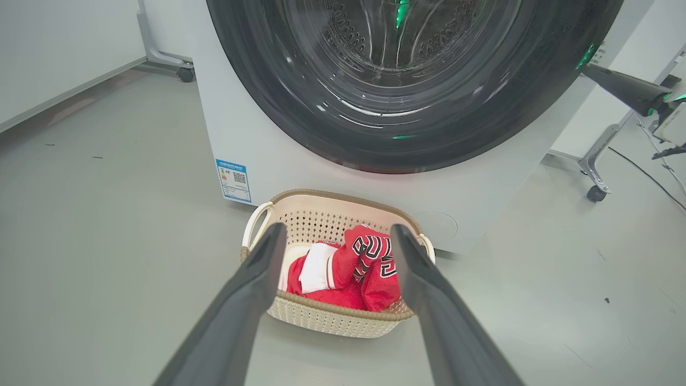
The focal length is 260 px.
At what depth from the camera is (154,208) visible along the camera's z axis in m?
0.486

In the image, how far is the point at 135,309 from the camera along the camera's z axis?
36.0 cm

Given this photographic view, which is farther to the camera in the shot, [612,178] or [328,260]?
[612,178]

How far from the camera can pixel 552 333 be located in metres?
0.470

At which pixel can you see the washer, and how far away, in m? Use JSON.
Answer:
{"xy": [257, 139], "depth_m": 0.443}

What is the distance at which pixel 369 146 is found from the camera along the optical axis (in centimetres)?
38.9

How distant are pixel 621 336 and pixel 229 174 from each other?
0.827 m

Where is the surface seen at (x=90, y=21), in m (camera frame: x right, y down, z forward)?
(-0.800, -0.578, 0.763)

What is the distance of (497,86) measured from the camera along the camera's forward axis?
0.305 metres

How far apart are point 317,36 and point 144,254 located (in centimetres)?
42.9

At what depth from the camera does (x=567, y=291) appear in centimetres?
53.8

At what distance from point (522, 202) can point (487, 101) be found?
0.540 m

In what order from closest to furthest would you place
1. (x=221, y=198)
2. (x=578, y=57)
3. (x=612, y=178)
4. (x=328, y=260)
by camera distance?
1. (x=578, y=57)
2. (x=328, y=260)
3. (x=221, y=198)
4. (x=612, y=178)

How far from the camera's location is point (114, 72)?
0.882 metres

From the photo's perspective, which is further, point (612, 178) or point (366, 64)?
point (612, 178)

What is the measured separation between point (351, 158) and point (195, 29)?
270 millimetres

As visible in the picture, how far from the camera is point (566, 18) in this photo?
25.2cm

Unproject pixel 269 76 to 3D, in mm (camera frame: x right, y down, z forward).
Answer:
(-101, -171, 346)
